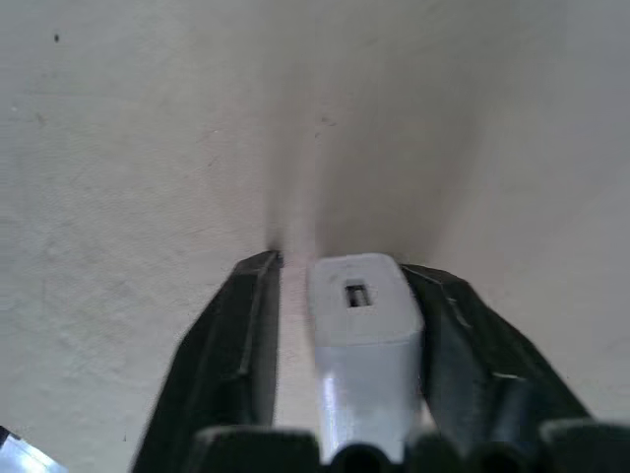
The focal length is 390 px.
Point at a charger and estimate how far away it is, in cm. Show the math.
Position in the image: (362, 335)
Edge pixels: (316, 362), (422, 352)
Size in the image = sqrt((422 - 316)^2 + (362 - 352)^2) = 106 px
Real size: about 2.1 cm
Depth = focal length * real size / size in the image = 390 * 2.1 / 106 = 7.7 cm
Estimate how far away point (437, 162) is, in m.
0.090
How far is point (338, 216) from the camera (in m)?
0.098
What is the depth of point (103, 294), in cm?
11.2
